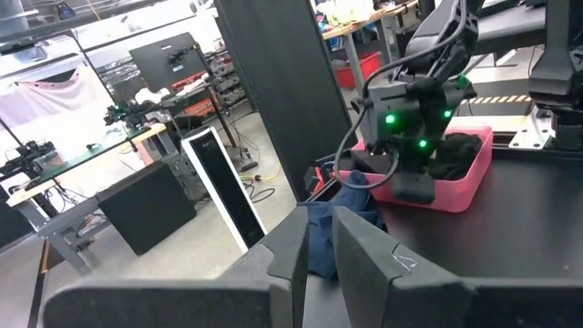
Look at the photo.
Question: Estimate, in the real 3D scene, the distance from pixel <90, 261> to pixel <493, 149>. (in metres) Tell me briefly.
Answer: approx 3.30 meters

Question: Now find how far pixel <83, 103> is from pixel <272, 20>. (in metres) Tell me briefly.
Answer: That's roughly 3.14 meters.

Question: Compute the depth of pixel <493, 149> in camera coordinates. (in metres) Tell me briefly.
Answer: Close to 0.56 meters.

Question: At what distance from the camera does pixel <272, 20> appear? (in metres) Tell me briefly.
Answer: Estimated at 1.65 meters.

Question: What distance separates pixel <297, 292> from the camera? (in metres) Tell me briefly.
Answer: It's roughly 0.06 meters from the lens.

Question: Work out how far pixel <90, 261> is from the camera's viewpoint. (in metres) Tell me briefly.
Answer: 2.75 meters.

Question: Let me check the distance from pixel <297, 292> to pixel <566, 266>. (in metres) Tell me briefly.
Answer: Estimated: 0.43 meters.

